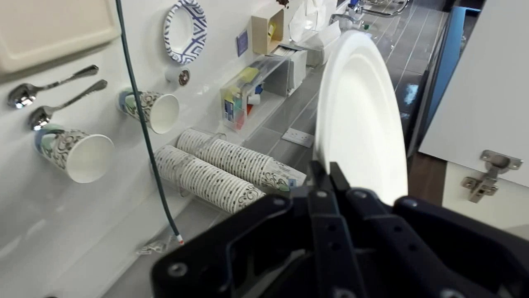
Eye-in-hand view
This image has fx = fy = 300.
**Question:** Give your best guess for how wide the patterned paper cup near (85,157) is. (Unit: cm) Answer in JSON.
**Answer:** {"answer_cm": 7.5}

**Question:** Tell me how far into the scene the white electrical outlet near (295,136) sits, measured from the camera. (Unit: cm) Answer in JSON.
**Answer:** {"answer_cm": 113.4}

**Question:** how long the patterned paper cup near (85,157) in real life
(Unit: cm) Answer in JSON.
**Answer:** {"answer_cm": 12.9}

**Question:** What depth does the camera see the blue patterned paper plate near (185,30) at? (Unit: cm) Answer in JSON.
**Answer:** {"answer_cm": 74.6}

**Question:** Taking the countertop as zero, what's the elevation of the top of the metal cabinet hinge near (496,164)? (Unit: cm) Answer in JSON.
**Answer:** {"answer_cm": 73.8}

